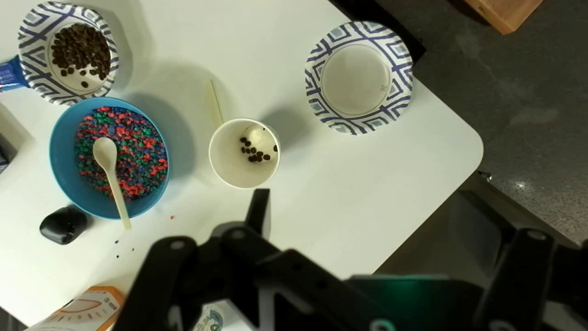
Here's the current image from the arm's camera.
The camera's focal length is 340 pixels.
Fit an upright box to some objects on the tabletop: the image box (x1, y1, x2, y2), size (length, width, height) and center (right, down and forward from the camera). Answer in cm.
- patterned paper bowl: [305, 22, 413, 135], [14.2, 14.0, 3.5], [8.9, -12.0, 47.1] cm

